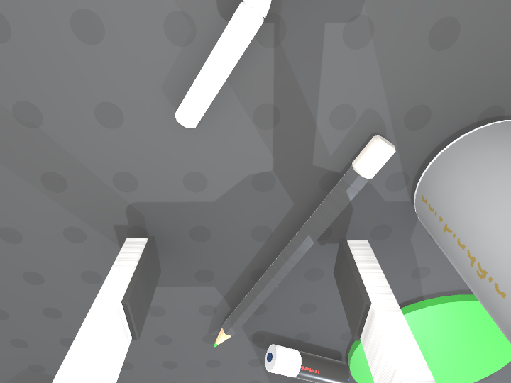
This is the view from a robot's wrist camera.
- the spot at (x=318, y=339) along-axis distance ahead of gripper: 1 cm
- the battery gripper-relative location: 3 cm right, 8 cm down, 0 cm forward
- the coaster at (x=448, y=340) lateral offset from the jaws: 11 cm right
